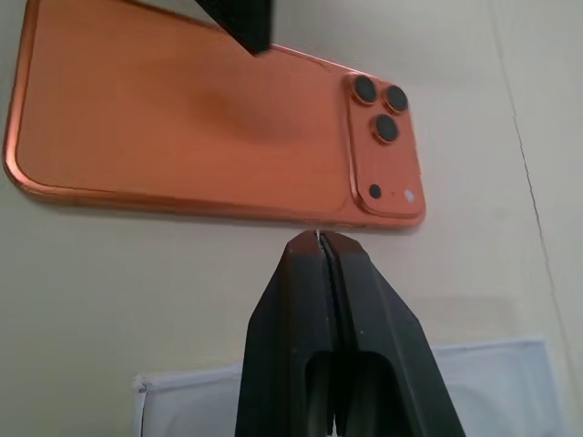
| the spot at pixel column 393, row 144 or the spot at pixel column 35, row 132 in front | spot at pixel column 35, row 132 |
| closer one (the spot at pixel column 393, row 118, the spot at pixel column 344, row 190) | spot at pixel column 344, row 190 |
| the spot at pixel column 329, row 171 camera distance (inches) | 6.4 |
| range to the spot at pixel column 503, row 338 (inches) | 7.5 |
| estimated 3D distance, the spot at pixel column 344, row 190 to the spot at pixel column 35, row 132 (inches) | 4.7 |
